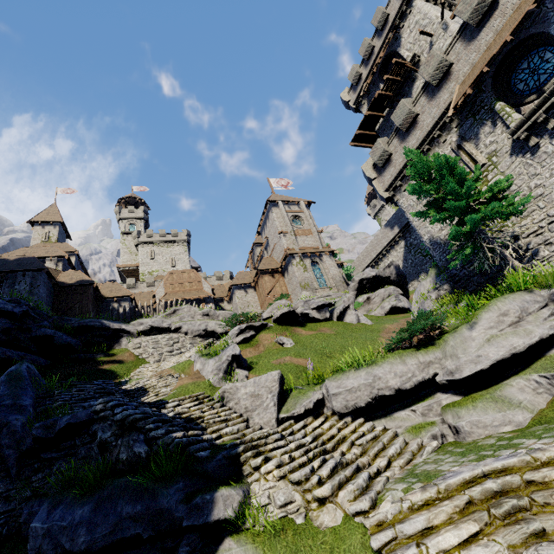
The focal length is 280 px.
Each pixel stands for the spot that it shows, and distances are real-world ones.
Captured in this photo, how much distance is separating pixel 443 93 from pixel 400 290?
53.3 ft

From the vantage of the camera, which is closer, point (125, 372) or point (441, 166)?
point (441, 166)

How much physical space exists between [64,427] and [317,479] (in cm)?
704

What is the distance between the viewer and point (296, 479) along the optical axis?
5.60 m

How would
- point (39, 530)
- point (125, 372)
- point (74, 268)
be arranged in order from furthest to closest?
point (74, 268)
point (125, 372)
point (39, 530)

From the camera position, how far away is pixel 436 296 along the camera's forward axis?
1816cm

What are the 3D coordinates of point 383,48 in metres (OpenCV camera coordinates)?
(10.56, -22.71, 27.58)

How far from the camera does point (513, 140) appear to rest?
14.5 m

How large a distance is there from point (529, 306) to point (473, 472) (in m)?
5.49

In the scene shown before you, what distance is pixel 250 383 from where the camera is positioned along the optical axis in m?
10.1

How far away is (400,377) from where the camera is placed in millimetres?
8242

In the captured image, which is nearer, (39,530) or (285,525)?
(285,525)

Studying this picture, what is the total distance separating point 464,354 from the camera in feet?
25.2

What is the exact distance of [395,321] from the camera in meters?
19.7

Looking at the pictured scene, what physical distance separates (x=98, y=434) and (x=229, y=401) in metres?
4.13

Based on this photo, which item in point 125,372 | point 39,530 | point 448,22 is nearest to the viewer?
point 39,530

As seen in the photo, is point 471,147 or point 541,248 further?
point 471,147

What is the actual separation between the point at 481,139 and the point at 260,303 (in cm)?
2611

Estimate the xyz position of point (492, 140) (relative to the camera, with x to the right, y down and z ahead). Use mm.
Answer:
(12000, -7575, 15391)

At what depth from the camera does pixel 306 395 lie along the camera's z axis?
366 inches

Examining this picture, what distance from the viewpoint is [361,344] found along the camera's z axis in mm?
15711

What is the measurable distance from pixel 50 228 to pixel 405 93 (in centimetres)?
4790

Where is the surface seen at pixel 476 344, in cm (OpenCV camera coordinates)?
(552, 188, 766)
